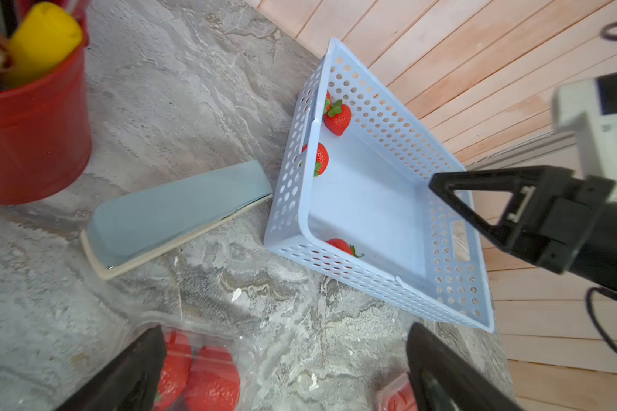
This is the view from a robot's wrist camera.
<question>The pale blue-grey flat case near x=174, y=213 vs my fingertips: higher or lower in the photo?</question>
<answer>higher</answer>
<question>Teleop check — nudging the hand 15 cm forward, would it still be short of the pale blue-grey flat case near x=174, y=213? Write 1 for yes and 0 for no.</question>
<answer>0</answer>
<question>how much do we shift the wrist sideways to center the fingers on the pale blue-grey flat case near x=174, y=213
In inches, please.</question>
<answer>left by 2.8</answer>
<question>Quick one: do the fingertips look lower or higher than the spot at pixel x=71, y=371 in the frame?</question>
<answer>higher</answer>
